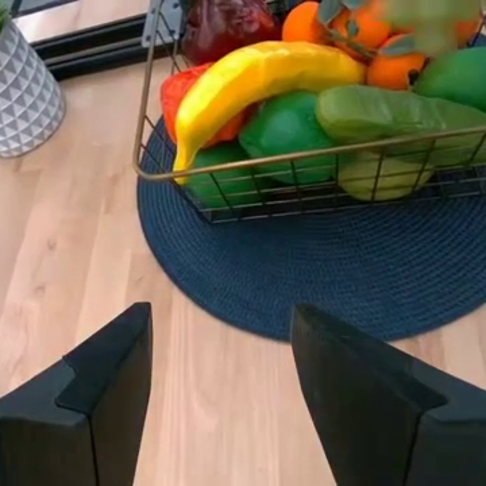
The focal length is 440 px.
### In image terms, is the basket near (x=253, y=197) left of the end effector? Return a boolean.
False

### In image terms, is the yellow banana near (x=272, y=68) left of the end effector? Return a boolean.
False

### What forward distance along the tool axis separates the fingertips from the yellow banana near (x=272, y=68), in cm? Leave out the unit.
21.4

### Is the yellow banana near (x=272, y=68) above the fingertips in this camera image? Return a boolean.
True

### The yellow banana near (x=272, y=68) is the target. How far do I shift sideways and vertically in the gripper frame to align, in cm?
right by 5.0 and up by 6.8

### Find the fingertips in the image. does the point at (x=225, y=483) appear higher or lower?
Lower

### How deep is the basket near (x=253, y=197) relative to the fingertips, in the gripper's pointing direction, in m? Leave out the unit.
0.251

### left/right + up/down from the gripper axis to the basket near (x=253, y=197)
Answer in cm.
right by 4.8 and down by 2.8

